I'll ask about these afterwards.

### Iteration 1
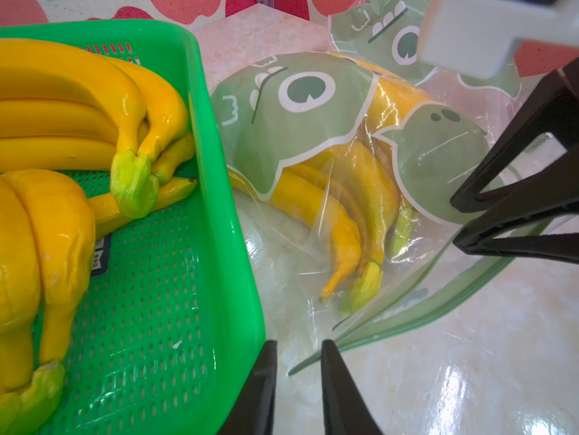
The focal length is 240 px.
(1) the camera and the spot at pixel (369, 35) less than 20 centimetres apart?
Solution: No.

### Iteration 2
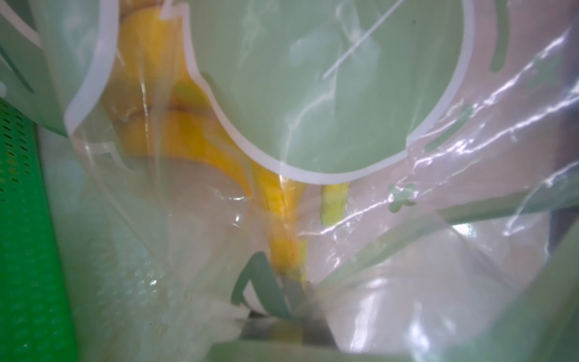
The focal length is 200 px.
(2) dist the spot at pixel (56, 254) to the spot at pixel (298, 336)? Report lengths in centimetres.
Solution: I'd say 21.5 centimetres.
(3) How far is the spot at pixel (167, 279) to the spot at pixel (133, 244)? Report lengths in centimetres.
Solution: My estimate is 4.1 centimetres.
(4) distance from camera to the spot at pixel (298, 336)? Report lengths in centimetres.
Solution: Somewhere near 6.7 centimetres.
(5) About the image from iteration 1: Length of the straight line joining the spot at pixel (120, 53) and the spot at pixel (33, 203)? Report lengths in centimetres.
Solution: 18.7 centimetres

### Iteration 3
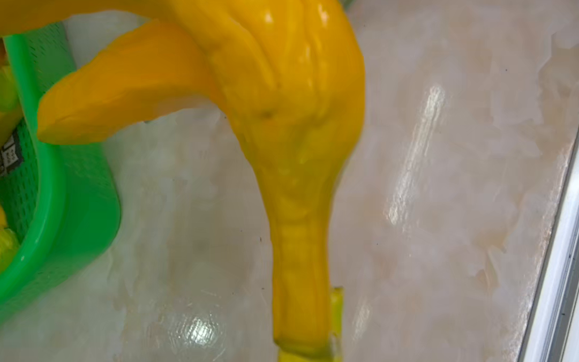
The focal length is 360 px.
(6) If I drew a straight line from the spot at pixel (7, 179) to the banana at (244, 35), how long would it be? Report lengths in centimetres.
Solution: About 40.0 centimetres apart.
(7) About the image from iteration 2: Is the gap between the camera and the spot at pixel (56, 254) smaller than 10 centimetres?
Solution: No.
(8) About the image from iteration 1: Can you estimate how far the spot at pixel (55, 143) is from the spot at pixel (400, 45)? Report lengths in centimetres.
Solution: Straight line: 42.6 centimetres.

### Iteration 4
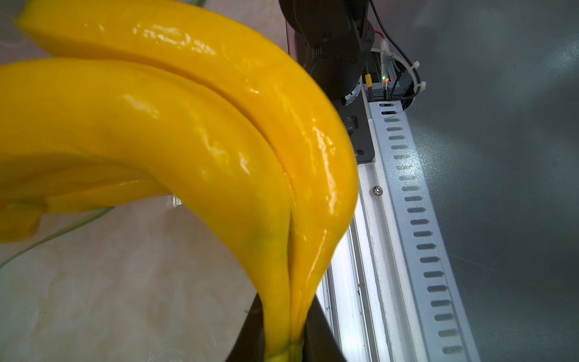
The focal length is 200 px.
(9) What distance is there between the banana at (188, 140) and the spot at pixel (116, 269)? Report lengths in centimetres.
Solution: That's roughly 22.0 centimetres.
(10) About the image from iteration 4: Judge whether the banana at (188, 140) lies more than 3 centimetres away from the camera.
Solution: Yes.
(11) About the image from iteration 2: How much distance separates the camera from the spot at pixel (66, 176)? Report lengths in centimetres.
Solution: It's 18.2 centimetres away.
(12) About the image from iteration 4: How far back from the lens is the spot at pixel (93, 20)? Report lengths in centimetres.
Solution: 6.0 centimetres, roughly.
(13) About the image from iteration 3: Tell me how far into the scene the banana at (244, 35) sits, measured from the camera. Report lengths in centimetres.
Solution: The camera is 5.4 centimetres from the banana at (244, 35).
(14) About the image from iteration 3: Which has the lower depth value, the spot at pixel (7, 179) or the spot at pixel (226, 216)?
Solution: Going with the spot at pixel (226, 216).
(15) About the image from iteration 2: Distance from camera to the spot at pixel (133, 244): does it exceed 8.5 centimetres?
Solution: Yes.
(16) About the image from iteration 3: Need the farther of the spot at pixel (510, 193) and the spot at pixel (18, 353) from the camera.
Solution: The spot at pixel (18, 353) lies farther out.
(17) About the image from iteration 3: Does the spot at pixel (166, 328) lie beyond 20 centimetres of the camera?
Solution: Yes.
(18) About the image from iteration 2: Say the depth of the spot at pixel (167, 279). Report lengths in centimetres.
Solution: 16.3 centimetres from the camera.
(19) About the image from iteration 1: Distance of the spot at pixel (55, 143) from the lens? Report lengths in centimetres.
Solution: Its depth is about 22.9 centimetres.
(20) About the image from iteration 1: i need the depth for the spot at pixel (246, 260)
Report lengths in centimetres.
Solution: It's roughly 12.2 centimetres from the lens.
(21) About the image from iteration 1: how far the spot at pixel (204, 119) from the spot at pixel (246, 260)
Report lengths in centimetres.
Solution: About 11.2 centimetres.
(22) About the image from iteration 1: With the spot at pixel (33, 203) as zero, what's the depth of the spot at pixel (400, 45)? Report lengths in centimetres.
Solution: 18.0 centimetres farther.
